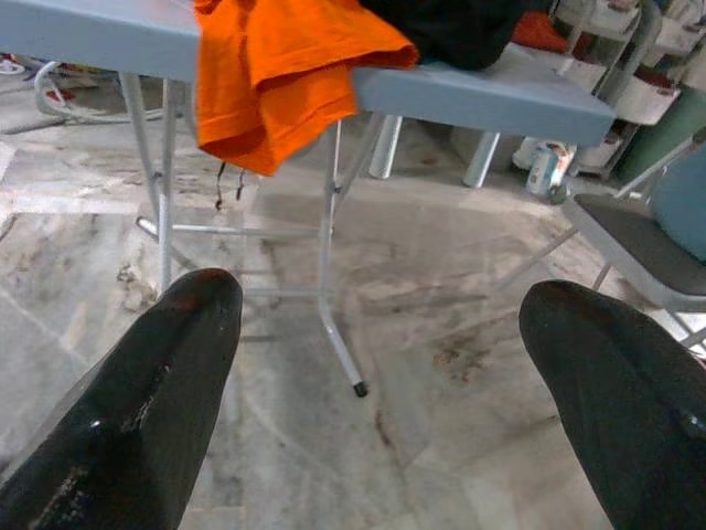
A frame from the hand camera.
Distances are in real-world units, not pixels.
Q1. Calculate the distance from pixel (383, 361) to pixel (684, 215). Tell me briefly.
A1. 29.9 in

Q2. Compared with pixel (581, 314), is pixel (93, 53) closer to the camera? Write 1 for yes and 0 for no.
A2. 0

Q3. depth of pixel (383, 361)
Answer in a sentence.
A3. The camera is 40.8 in from pixel (383, 361).

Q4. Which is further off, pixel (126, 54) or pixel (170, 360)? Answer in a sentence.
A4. Pixel (126, 54) is further.

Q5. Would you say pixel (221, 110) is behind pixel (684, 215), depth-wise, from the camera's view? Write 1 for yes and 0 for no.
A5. 0

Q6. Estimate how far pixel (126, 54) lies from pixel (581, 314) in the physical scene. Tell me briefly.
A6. roughly 16.1 in

